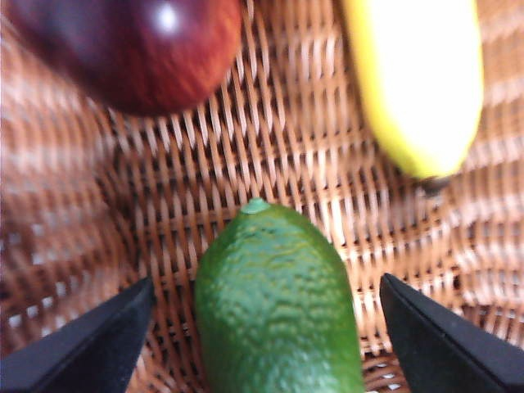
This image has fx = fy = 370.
[request] Panning which way, right or left, would be a mistake if you want the brown wicker basket at (115, 198) centred in the shot?
Options: left | right
[reply] right
[request] If I push the brown wicker basket at (115, 198) from its right side, will it move away from the centre or toward the centre of the photo?
Options: away from the centre | toward the centre
[reply] away from the centre
